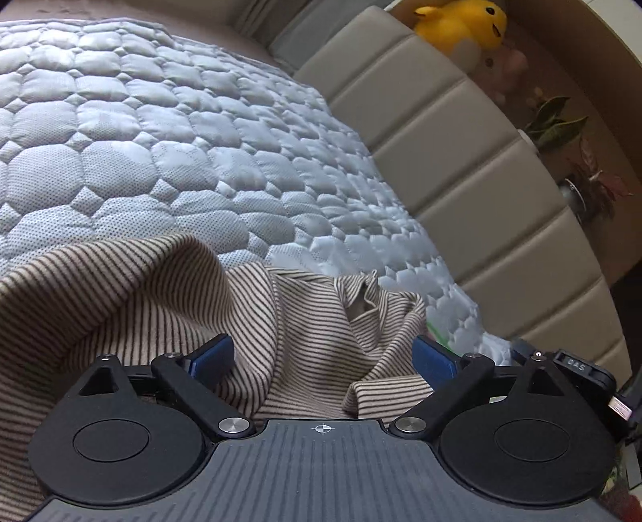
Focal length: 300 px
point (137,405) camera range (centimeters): 6.1
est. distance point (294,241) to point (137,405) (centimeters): 27.0
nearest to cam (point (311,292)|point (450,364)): point (450,364)
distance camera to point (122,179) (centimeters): 19.7
